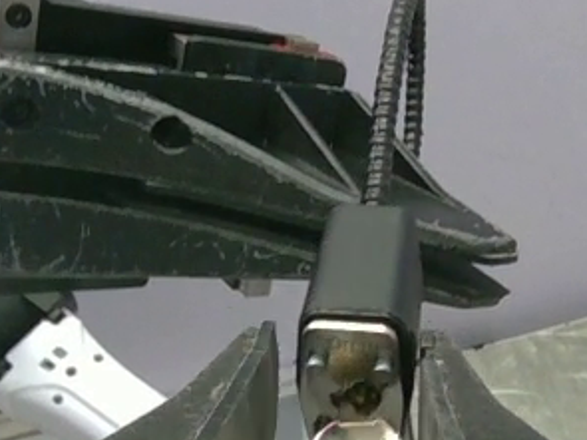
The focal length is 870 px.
- line length the surface at (355, 439) to the surface at (54, 38): 0.13 m
- line length the surface at (38, 22) to the surface at (184, 291): 0.58 m
- the surface at (184, 291) distance from lens: 0.78 m
- nearer of the surface at (38, 22) and the surface at (564, 377): the surface at (38, 22)
